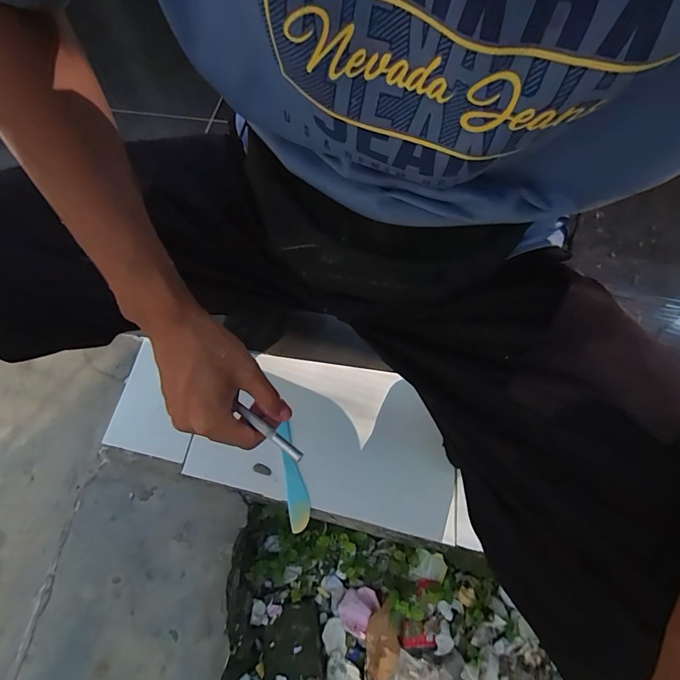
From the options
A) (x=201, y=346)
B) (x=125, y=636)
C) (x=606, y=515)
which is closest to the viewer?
(x=606, y=515)

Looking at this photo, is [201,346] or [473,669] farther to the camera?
[473,669]

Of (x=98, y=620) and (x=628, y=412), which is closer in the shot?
(x=628, y=412)

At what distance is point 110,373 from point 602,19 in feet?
2.35

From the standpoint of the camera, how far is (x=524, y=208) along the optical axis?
28.6 cm

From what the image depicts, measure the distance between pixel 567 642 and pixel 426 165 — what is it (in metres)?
0.29

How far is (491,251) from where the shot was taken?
323 mm

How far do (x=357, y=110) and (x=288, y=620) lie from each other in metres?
0.67

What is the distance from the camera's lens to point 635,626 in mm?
207

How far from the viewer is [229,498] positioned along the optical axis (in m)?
0.58

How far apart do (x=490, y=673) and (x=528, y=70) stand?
2.509ft

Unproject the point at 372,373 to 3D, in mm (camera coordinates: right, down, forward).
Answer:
(54, 56, 655)

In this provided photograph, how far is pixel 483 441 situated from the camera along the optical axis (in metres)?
0.35

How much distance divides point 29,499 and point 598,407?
71.6cm

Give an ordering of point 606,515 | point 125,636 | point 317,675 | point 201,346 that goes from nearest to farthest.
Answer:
point 606,515, point 201,346, point 125,636, point 317,675

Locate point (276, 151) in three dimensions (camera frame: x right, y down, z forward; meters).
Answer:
(-0.048, -0.143, 0.302)

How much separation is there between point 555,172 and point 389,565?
2.057ft

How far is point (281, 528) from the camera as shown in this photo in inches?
24.66

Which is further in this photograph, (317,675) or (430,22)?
(317,675)

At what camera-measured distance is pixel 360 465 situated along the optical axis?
0.69 metres

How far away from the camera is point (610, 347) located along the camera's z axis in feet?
0.93

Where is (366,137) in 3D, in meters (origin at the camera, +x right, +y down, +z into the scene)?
(0.014, -0.110, 0.217)

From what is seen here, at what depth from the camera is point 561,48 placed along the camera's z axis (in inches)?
6.03
